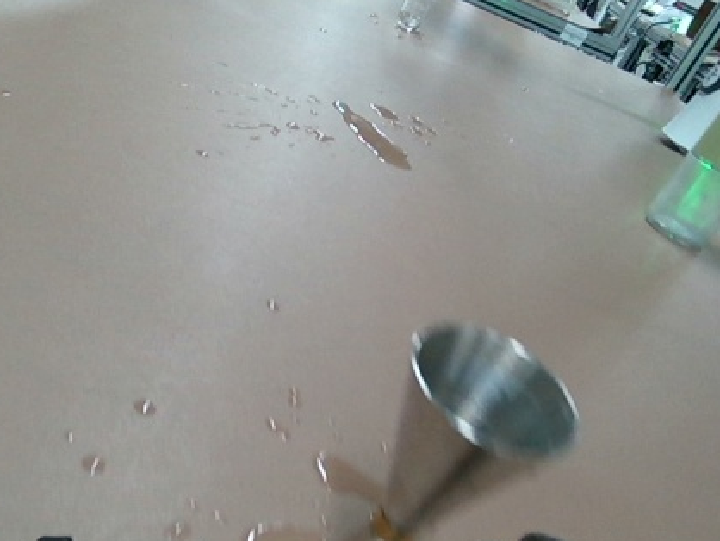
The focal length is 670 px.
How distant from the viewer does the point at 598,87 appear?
1.43m

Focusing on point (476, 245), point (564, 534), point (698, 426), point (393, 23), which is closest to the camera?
point (564, 534)

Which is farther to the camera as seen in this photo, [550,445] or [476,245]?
[476,245]

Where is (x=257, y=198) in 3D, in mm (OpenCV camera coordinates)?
(-73, -50, 472)

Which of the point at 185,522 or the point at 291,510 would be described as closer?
the point at 185,522

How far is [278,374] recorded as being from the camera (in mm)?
328

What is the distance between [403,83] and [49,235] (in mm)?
613

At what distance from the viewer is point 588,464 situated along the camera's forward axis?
0.37m

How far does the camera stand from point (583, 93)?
4.222 ft

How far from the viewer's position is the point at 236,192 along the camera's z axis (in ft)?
1.54

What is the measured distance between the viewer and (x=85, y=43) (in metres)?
0.59

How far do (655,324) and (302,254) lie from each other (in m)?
0.31

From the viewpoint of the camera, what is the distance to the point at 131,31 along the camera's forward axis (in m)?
0.66

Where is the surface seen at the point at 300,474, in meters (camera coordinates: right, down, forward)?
(-0.026, 0.088, 0.280)

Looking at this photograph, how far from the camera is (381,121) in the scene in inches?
28.20

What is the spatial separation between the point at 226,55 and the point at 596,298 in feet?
1.44

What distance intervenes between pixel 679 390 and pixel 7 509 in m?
0.43
